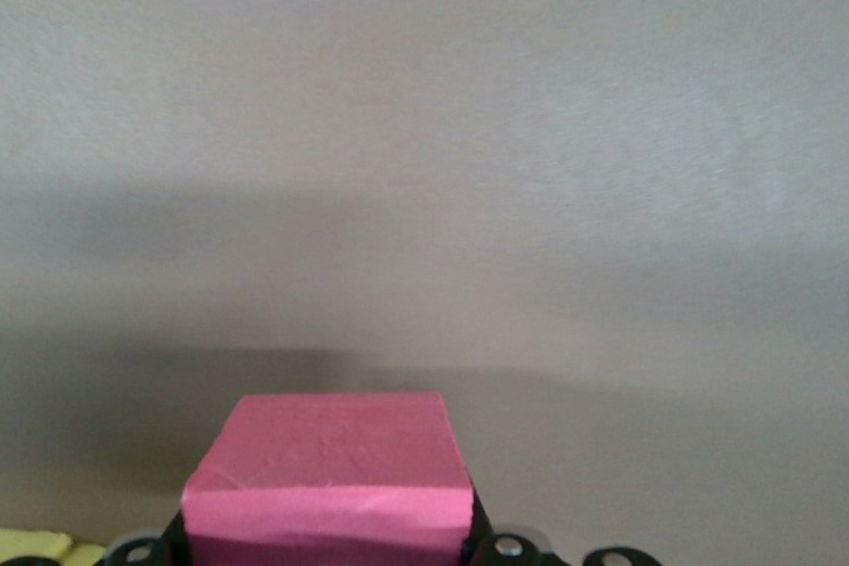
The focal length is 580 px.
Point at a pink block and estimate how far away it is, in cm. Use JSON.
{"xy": [328, 502], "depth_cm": 11.5}
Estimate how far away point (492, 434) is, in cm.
23.5
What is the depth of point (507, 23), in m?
0.209
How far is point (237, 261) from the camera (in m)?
0.228
